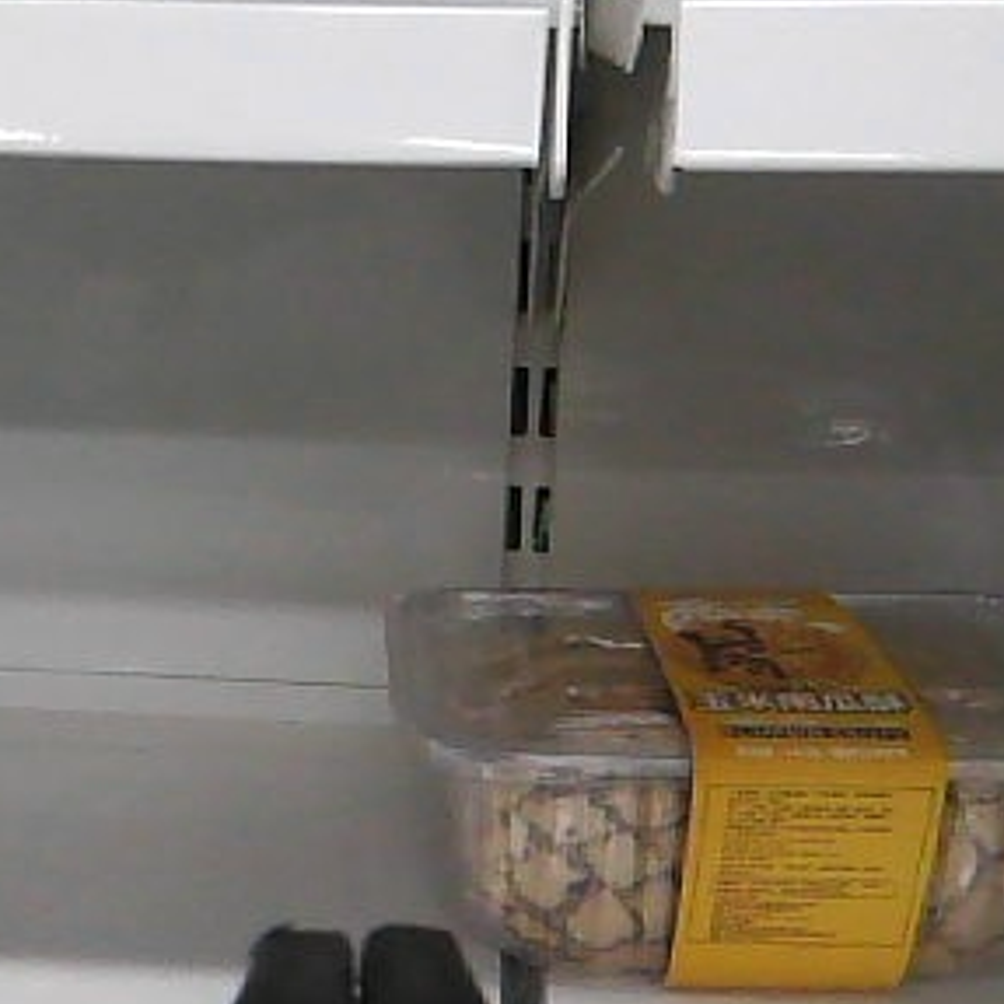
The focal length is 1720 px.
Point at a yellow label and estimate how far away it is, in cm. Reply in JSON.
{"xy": [823, 767], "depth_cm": 49.7}
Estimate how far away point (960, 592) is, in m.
0.642
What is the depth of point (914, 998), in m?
0.543
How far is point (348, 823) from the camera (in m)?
0.662
